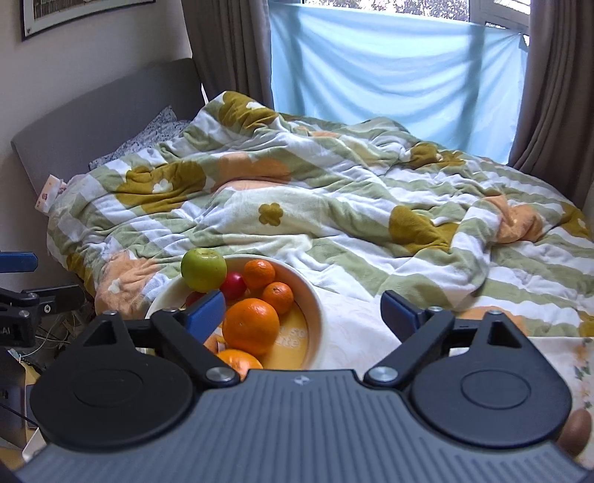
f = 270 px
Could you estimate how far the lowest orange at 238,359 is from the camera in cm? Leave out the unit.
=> 20.7
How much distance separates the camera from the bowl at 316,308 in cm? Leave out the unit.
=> 26.4
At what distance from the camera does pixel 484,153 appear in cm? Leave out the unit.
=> 111.9
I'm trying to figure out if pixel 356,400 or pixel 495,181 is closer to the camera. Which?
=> pixel 356,400
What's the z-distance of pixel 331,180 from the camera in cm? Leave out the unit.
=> 79.7
